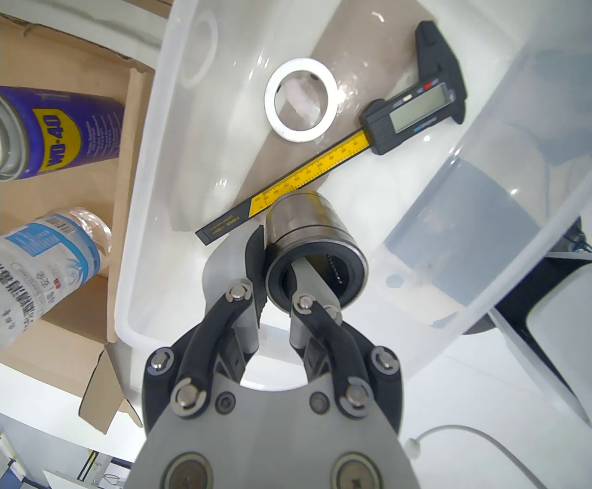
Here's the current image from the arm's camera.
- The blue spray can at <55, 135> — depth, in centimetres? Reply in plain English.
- From the lens, the blue spray can at <55, 135> is about 10.2 cm away.
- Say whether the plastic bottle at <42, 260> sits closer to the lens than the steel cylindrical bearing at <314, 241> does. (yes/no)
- No
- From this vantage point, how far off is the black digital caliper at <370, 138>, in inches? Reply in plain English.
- Seen from the camera, the black digital caliper at <370, 138> lies at a depth of 6.2 in.
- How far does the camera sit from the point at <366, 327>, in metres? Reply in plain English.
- The point at <366, 327> appears at a camera distance of 0.262 m.
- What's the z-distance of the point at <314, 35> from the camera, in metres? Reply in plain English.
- Measured from the camera, the point at <314, 35> is 0.140 m away.
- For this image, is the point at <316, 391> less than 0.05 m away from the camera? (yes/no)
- No
